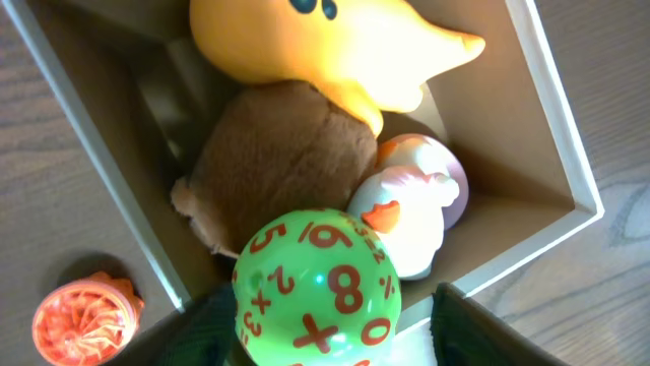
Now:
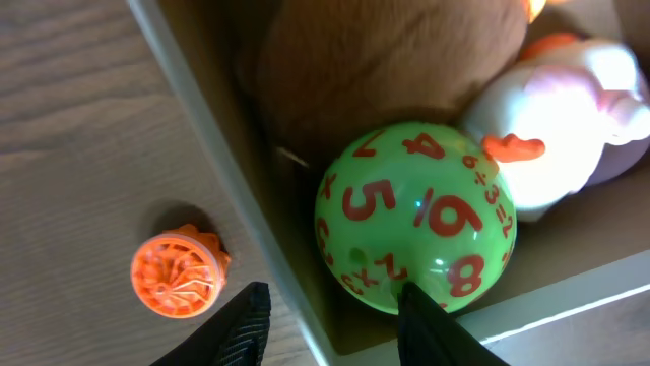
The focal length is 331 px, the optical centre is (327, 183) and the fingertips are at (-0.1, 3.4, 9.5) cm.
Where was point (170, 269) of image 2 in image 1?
[79, 317]
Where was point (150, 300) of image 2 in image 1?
[52, 353]
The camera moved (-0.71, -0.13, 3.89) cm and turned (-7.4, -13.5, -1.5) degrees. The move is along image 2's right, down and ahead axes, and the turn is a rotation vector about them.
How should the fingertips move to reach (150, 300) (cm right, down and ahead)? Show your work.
Same point in image 1: (52, 353)
Lens distortion: small
Corrected for the turn = (52, 353) rotated by (7.4, 13.5, 1.5) degrees = (170, 278)
Disparity in y = 278 − 300 = -22 px
Pixels from centre = 278 − 183 = 95 px
Depth = (focal length × move down − pixels from centre × move ahead) / disparity = (331 × (-0.13) − 95 × 3.89) / (-22) = (-43.03 − 369.55) / (-22) = -412.58 / (-22) = 18.8 cm
Right of the camera = (x − centre x) × depth / focal length = (150 − 327) × 18.8 / 331 = -10.1 cm
Down from the camera = (y − centre y) × depth / focal length = (300 − 183) × 18.8 / 331 = 6.6 cm
Offset = (right, down, depth) − fingertips = (-10.1, 6.6, 18.8) − (-0.1, 3.4, 9.5) = (-10.0, 3.2, 9.3) cm
If I closed now, would that point be between the fingertips? no
